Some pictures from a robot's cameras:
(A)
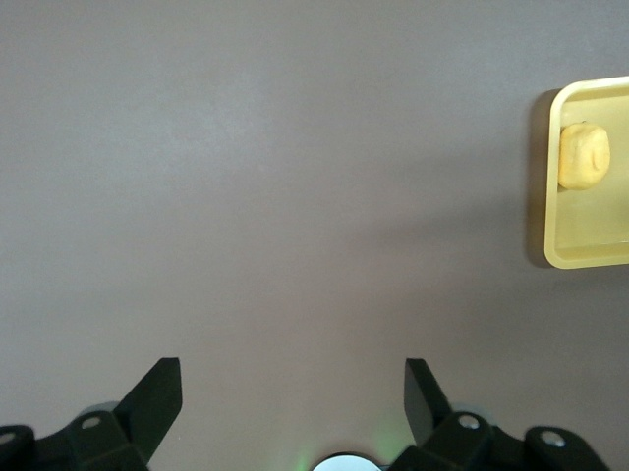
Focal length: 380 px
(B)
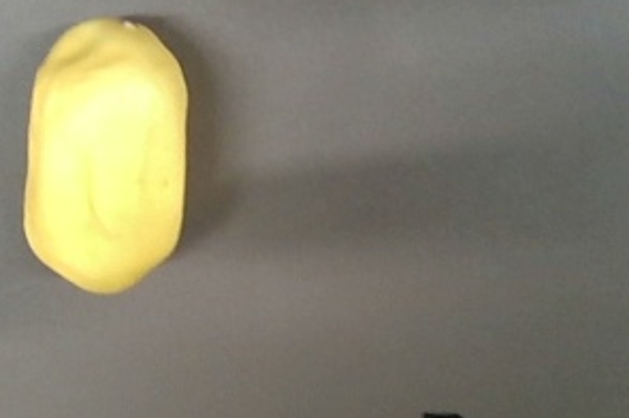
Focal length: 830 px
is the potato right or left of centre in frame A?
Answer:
right
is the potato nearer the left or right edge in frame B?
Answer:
left
